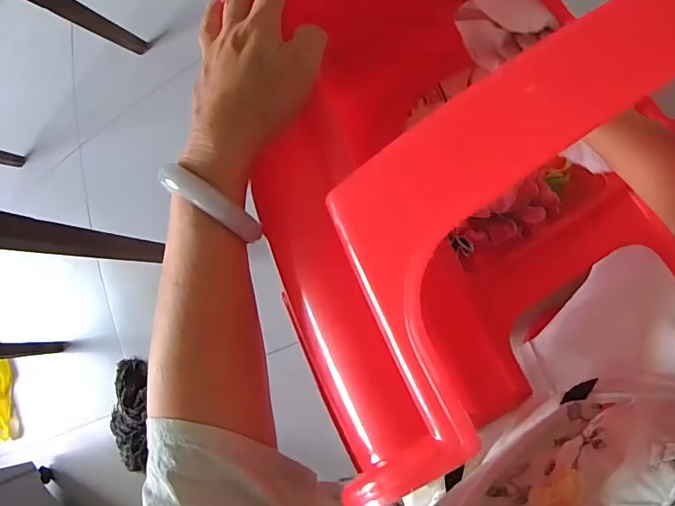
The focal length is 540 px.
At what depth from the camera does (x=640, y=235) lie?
0.50 m

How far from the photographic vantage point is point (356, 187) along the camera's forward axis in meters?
0.25

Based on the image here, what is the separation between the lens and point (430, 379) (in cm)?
21.2

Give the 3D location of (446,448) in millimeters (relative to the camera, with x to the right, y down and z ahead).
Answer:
(40, 79, 202)

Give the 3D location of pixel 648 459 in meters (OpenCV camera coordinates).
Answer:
(0.148, 0.108, 0.221)

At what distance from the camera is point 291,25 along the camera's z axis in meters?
0.58

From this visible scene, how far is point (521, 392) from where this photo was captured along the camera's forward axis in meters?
0.53

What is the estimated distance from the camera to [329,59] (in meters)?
0.60

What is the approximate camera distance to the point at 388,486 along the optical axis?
0.21 m

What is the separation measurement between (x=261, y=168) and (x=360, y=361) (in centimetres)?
13.4

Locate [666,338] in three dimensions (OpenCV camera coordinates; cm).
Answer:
(34.0, 9.7, 48.3)

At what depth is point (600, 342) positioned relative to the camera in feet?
1.72

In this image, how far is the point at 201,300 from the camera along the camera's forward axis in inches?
10.88
